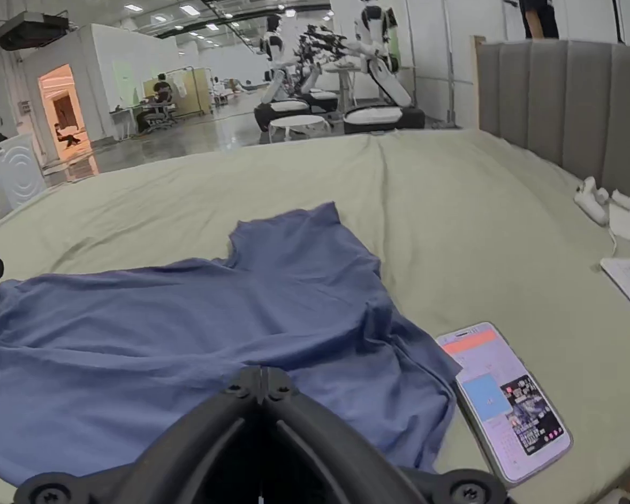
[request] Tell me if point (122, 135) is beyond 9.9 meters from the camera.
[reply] Nope
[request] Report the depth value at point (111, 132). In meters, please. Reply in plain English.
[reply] Around 5.81 meters.
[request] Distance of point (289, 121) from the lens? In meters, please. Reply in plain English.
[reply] 1.59 meters from the camera.
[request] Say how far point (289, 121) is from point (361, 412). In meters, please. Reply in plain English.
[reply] They're about 1.63 meters apart.
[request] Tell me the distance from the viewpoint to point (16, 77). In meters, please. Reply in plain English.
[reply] 4.04 meters or so.
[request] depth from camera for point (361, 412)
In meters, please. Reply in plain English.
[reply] Somewhere near 0.20 meters.
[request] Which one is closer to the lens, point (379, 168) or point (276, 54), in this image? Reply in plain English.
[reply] point (379, 168)
